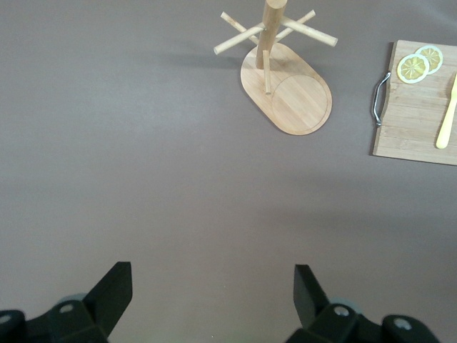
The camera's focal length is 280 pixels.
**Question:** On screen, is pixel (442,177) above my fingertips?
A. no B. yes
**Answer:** B

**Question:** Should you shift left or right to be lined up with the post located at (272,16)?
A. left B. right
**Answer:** B

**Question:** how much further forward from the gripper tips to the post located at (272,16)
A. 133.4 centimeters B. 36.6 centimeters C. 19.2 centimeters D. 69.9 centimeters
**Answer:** C

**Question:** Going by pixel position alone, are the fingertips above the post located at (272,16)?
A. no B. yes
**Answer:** A

